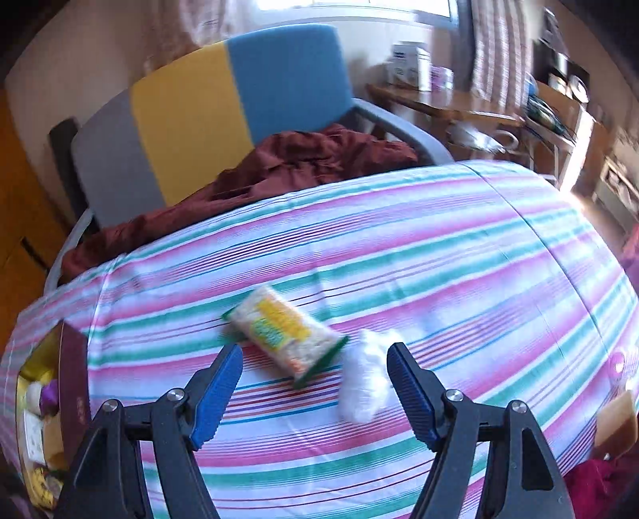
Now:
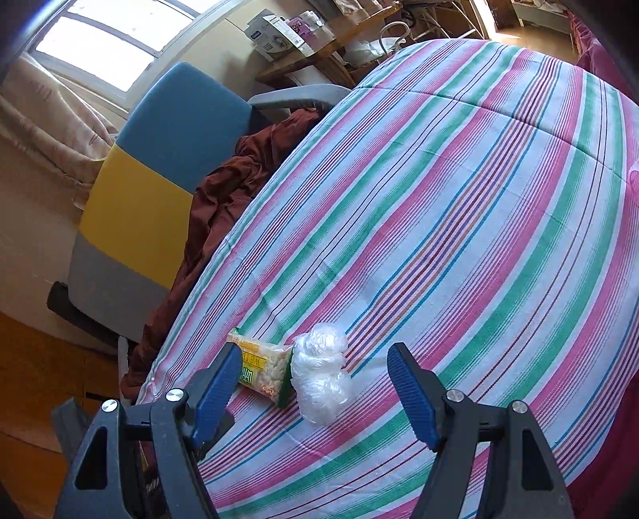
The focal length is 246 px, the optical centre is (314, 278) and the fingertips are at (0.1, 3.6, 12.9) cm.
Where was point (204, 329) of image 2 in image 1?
[219, 261]
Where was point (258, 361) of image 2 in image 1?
[297, 330]
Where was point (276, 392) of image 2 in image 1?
[304, 371]
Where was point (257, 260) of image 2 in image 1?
[322, 237]
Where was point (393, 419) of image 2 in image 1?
[411, 438]
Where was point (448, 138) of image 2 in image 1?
[520, 255]
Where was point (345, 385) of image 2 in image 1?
[385, 394]
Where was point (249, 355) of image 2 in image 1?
[286, 319]
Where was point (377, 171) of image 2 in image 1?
[463, 241]
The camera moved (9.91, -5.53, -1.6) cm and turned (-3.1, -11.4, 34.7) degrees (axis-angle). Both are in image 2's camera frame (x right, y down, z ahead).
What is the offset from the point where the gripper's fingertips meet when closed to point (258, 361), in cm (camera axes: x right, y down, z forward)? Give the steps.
Match in image 1: (297, 330)
Lens distortion: small
With the camera's turn undone = (297, 330) rotated by (3.1, 11.4, -34.7) degrees = (372, 304)
Shift in x = 372 - 258 = 114 px
Pixels from centre = 372 - 314 = 58 px
Depth = (focal length * move right - pixels from centre * move ahead) / shift = (246 * 9.91 - 58 * (-1.6)) / 114 = (2437.86 - (-92.8)) / 114 = 2530.66 / 114 = 22.2 cm
Right of the camera: about -5.3 cm
Down from the camera: about 8.0 cm
Offset = (right, down, depth) - fingertips = (-5.3, 8.0, 22.2) - (0.1, 3.6, 12.9) = (-5.4, 4.4, 9.3) cm
Is that point where the fingertips would close? no
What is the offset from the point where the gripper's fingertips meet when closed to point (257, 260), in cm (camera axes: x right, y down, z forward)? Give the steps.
Match in image 1: (322, 237)
Lens distortion: small
With the camera's turn undone = (322, 237) rotated by (3.1, 11.4, -34.7) degrees = (339, 211)
Shift in x = 339 - 257 = 82 px
Pixels from centre = 339 - 314 = 25 px
Depth = (focal length * move right - pixels from centre * move ahead) / shift = (246 * 9.91 - 25 * (-1.6)) / 82 = (2437.86 - (-40)) / 82 = 2477.86 / 82 = 30.2 cm
Right of the camera = (x - centre x) * depth / focal length = (257 - 314) * 30.2 / 246 = -7.0 cm
Down from the camera = (y - centre y) * depth / focal length = (260 - 278) * 30.2 / 246 = -2.2 cm
Offset = (right, down, depth) - fingertips = (-7.0, -2.2, 30.2) - (0.1, 3.6, 12.9) = (-7.1, -5.8, 17.3) cm
Is that point where the fingertips would close? no
